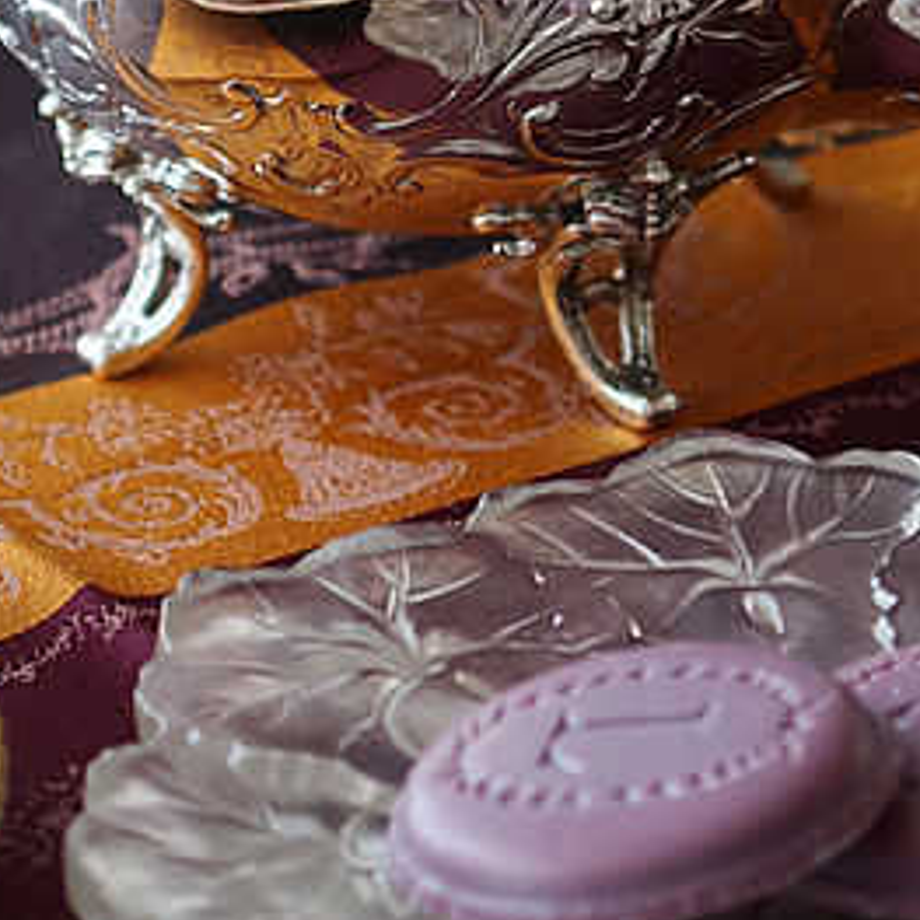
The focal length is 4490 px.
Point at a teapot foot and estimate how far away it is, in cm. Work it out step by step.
Location: (610, 274)
Edge pixels: (610, 176), (613, 418)
Apparent span = sqrt((613 - 610)^2 + (418 - 176)^2) = 242 px
Real span ≈ 3.7 cm
Distance from the camera = focal length * real span / apparent span = 4490 * 3.7 / 242 = 68.6 cm
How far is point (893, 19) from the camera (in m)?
0.659
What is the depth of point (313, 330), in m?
0.725
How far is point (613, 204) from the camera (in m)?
0.666
